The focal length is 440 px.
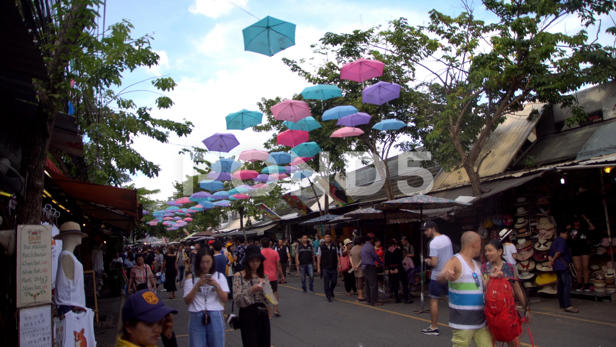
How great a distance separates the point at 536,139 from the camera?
13.7 meters

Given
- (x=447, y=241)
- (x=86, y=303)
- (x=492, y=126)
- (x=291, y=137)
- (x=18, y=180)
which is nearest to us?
(x=18, y=180)

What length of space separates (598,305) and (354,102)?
10.1 m

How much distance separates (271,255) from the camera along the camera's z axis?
9797 millimetres

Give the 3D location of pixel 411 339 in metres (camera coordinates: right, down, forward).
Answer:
(1.72, 2.75, 7.30)

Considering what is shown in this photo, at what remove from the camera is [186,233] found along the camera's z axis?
68.2 metres

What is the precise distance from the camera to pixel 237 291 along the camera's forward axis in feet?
16.6

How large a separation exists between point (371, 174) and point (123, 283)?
12.5 meters

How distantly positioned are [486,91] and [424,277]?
6012mm

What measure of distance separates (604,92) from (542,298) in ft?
19.5

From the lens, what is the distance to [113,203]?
9016 millimetres

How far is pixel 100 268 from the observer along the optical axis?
49.8 feet

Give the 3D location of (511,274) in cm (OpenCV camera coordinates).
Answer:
(233, 115, 505)

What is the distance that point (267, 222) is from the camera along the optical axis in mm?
31375

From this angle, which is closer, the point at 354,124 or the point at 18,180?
the point at 18,180

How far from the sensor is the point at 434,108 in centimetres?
1560

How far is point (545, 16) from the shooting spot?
11602 mm

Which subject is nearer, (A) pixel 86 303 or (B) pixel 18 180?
(B) pixel 18 180

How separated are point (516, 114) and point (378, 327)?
9.52m

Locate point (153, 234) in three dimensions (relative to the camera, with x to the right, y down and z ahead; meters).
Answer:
(-17.63, 6.99, 50.31)

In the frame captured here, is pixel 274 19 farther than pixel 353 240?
No

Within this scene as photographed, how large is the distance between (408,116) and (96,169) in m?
11.3

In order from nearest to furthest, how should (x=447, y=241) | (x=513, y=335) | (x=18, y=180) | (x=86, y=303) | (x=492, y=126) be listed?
(x=513, y=335) < (x=18, y=180) < (x=447, y=241) < (x=86, y=303) < (x=492, y=126)
